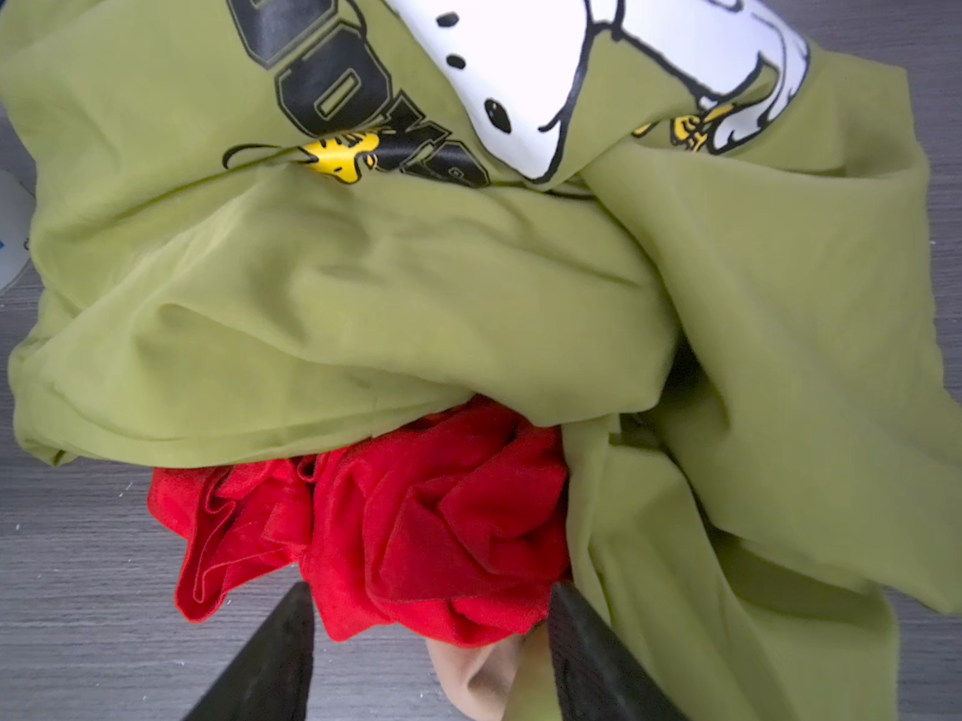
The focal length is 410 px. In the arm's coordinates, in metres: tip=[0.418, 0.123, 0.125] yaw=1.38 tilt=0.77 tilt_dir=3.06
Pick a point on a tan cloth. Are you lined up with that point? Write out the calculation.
Tan cloth: pixel (478, 679)
Spot straight below the gripper: (441, 578)
Offset right in the image: about 0.010 m
Offset up in the image: about -0.038 m
Image right, in the arm's axes = (cos(yaw), sin(yaw)) = (cos(1.38), sin(1.38)) = (0.190, 0.982)
Image up, in the arm's axes = (-sin(yaw), cos(yaw)) = (-0.982, 0.190)
Move = offset right * image right + offset up * image up = 0.010 * (0.190, 0.982) + (-0.038) * (-0.982, 0.190) = (0.039, 0.003) m
New position = tip + move = (0.418, 0.123) + (0.039, 0.003) = (0.457, 0.126) m
Distance to move = sqrt(0.039^2 + 0.003^2) = 0.039 m
Lined up (within 0.02 m)? 0.039 >= 0.02, so no
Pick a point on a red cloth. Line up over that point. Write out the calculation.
Red cloth: pixel (413, 524)
Spot straight below the gripper: (441, 578)
Offset right in the image: about -0.009 m
Offset up in the image: about 0.014 m
Image right, in the arm's axes = (cos(yaw), sin(yaw)) = (cos(1.38), sin(1.38)) = (0.190, 0.982)
Image up, in the arm's axes = (-sin(yaw), cos(yaw)) = (-0.982, 0.190)
Move = offset right * image right + offset up * image up = -0.009 * (0.190, 0.982) + 0.014 * (-0.982, 0.190) = (-0.015, -0.006) m
New position = tip + move = (0.418, 0.123) + (-0.015, -0.006) = (0.403, 0.117) m
Distance to move = sqrt((-0.015)^2 + (-0.006)^2) = 0.016 m
Lined up to begin with (within 0.02 m)? 0.016 < 0.02, so yes
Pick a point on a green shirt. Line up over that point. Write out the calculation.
Green shirt: pixel (382, 304)
Spot straight below the gripper: (441, 578)
Offset right in the image: about -0.017 m
Offset up in the image: about 0.075 m
Image right, in the arm's axes = (cos(yaw), sin(yaw)) = (cos(1.38), sin(1.38)) = (0.190, 0.982)
Image up, in the arm's axes = (-sin(yaw), cos(yaw)) = (-0.982, 0.190)
Move = offset right * image right + offset up * image up = -0.017 * (0.190, 0.982) + 0.075 * (-0.982, 0.190) = (-0.077, -0.002) m
New position = tip + move = (0.418, 0.123) + (-0.077, -0.002) = (0.341, 0.121) m
Distance to move = sqrt((-0.077)^2 + (-0.002)^2) = 0.077 m
Lined up to begin with (within 0.02 m)? 0.077 >= 0.02, so no
